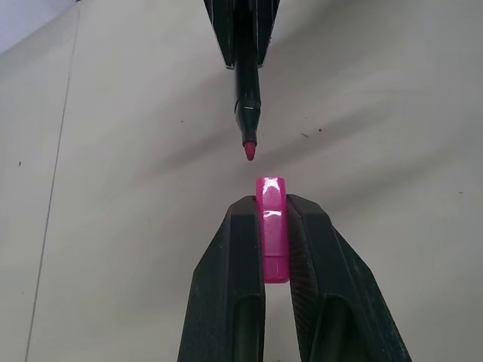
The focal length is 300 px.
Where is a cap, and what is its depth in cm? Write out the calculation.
Position in the image: (271, 226)
Endpoints: (269, 177), (279, 283)
Size in the image = sqrt((279 - 269)^2 + (283 - 177)^2) = 106 px
True size ≈ 3.3 cm
Depth = focal length * true size / size in the image = 300 * 3.3 / 106 = 9.3 cm
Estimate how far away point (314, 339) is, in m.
0.064
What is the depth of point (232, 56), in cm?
12.8
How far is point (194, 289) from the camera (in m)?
0.064
